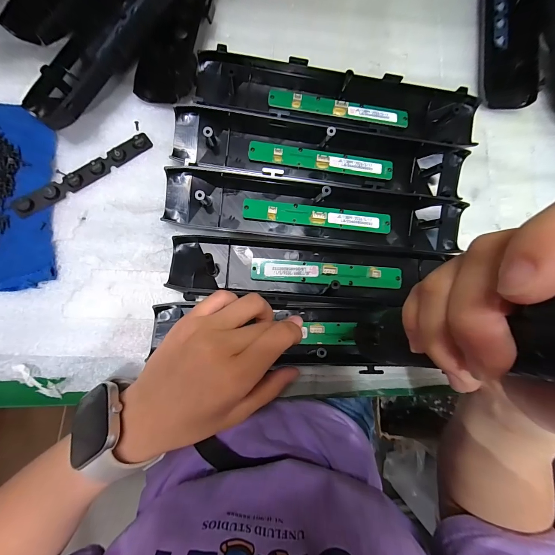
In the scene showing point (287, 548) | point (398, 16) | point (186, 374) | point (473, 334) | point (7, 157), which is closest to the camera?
point (473, 334)

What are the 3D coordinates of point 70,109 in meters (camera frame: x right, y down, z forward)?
(-0.165, -0.134, 0.227)

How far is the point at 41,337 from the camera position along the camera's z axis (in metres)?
0.239

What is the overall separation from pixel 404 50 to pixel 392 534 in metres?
0.445

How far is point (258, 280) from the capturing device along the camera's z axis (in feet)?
0.833

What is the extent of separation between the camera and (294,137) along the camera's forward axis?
0.899ft

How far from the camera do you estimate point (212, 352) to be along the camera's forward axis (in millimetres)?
179

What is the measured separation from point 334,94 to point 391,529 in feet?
1.252

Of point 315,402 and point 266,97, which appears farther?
point 315,402

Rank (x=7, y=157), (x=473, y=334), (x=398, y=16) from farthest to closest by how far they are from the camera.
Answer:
(x=398, y=16)
(x=7, y=157)
(x=473, y=334)

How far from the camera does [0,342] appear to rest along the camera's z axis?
236 millimetres

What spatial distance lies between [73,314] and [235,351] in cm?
16.1

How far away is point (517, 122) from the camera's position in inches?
12.01

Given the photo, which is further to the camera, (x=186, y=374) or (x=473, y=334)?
(x=186, y=374)

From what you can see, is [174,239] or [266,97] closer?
[174,239]

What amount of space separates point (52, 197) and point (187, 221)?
4.57 inches

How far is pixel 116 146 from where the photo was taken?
0.848 feet

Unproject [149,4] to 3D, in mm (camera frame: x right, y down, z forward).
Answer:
(-102, -218, 226)

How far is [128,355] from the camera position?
24.1cm

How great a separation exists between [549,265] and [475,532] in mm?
273

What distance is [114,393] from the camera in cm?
19.3

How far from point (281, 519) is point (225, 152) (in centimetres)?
31.5

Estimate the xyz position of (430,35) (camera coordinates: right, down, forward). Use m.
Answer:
(0.166, -0.262, 0.307)
